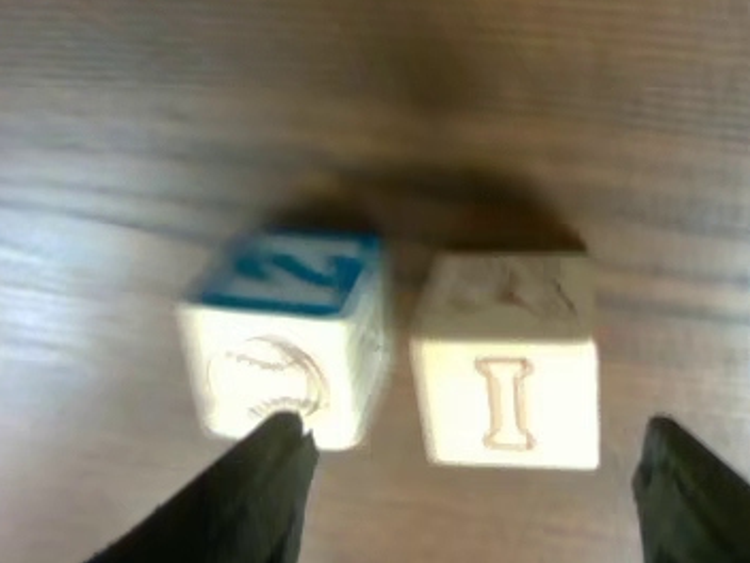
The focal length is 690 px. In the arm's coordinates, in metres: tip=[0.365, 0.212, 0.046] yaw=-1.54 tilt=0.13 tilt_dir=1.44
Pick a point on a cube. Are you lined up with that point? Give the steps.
Cube: at (501, 344)
Where the gripper would land: (489, 336)
Error right in the picture ≈ 0.002 m
Error up in the picture ≈ 0.000 m
Picture right, in the arm's axes = (cos(yaw), sin(yaw)) = (cos(-1.54), sin(-1.54)) = (0.031, -1.000)
Picture up, in the arm's axes = (-sin(yaw), cos(yaw)) = (1.000, 0.031)
Move = error right · picture right + error up · picture up = 0.002 · (0.031, -1.000) + 0.000 · (1.000, 0.031) = (0.000, -0.002) m
Target = tip + move = (0.365, 0.212) + (0.000, -0.002) = (0.365, 0.210) m
Length of the move = √(0.000² + (-0.002)²) = 0.002 m
Lined up (within 0.02 m)? 0.002 < 0.02, so yes
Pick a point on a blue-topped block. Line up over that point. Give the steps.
Blue-topped block: at (292, 271)
Where the gripper would land: (489, 336)
Error right in the picture ≈ -0.040 m
Error up in the picture ≈ 0.003 m
Picture right, in the arm's axes = (cos(yaw), sin(yaw)) = (cos(-1.54), sin(-1.54)) = (0.031, -1.000)
Picture up, in the arm's axes = (-sin(yaw), cos(yaw)) = (1.000, 0.031)
Move = error right · picture right + error up · picture up = -0.040 · (0.031, -1.000) + 0.003 · (1.000, 0.031) = (0.002, 0.040) m
Target = tip + move = (0.365, 0.212) + (0.002, 0.040) = (0.367, 0.252) m
Length of the move = √(0.002² + 0.040²) = 0.040 m
Lined up already (within 0.02 m)? 0.040 ≥ 0.02, so no
